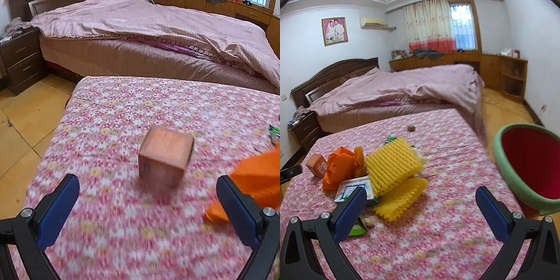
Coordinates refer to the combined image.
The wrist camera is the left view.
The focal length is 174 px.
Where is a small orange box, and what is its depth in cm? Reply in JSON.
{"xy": [165, 155], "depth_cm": 16.2}
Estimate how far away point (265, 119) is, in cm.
27.5
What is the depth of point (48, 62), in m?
1.330
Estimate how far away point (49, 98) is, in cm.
119.3
